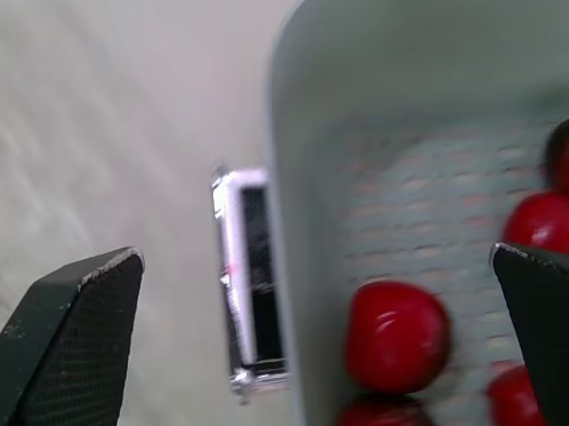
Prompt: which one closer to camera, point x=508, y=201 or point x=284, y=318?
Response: point x=284, y=318

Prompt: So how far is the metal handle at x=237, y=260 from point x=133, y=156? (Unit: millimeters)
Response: 76mm

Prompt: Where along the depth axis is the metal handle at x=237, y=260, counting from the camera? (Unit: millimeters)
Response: 110mm

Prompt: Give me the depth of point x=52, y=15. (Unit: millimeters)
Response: 180mm

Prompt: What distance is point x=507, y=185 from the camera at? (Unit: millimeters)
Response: 172mm

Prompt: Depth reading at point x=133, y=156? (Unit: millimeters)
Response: 169mm

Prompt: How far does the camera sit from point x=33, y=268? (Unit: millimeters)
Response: 158mm

